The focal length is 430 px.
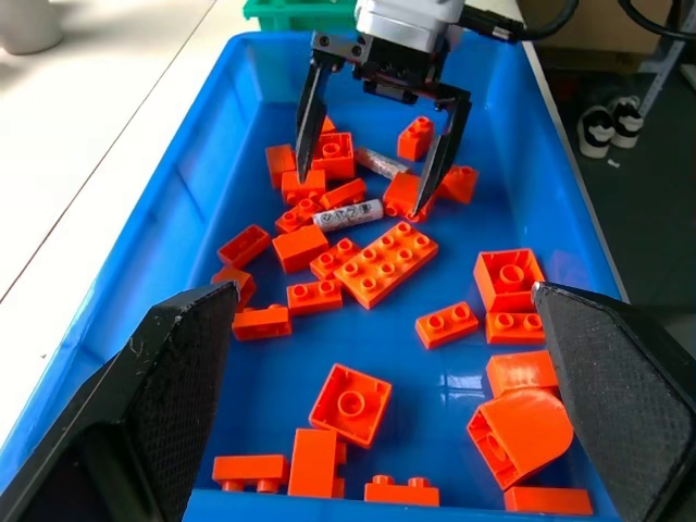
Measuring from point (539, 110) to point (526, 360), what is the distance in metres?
0.157

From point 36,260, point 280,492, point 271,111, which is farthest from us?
point 271,111

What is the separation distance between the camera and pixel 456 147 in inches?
9.91

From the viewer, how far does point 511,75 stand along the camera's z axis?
31.0 cm

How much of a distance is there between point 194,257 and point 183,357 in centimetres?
20.2

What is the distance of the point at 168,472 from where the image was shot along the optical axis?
63mm

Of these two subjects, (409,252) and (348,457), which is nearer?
(348,457)

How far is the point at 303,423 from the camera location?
0.657ft

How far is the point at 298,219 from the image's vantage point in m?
0.273

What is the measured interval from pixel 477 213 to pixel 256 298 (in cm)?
15.2

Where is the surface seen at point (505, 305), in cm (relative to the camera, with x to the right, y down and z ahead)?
(8.1, 2.1, 22.2)

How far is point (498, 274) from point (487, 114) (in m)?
0.172

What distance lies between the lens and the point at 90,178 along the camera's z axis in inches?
12.74

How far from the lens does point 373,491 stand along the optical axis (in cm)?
17.0

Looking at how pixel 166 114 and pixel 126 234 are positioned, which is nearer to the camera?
pixel 126 234

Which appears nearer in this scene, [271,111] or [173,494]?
[173,494]

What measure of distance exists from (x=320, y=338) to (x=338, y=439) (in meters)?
0.057

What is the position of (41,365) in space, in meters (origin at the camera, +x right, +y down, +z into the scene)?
(-0.164, 0.054, 0.225)

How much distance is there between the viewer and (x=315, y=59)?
0.795ft

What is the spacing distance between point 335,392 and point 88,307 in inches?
4.45

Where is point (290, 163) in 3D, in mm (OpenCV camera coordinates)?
(-41, -71, 298)

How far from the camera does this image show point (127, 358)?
6.3cm

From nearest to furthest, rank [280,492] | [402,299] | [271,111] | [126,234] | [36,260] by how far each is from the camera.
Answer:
[280,492]
[126,234]
[402,299]
[36,260]
[271,111]
